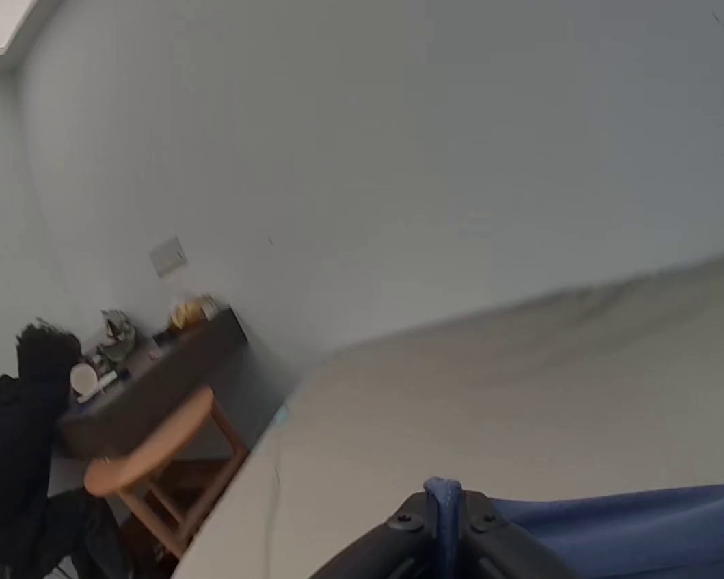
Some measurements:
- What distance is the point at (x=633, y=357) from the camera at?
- about 567 millimetres
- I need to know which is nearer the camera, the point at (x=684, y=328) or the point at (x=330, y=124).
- the point at (x=684, y=328)
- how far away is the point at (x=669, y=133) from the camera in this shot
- about 685 millimetres
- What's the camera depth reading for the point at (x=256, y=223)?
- about 1127 millimetres
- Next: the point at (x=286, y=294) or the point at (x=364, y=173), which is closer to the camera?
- the point at (x=364, y=173)
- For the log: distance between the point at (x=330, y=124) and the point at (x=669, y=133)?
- about 848 millimetres
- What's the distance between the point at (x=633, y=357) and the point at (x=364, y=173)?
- about 754 millimetres
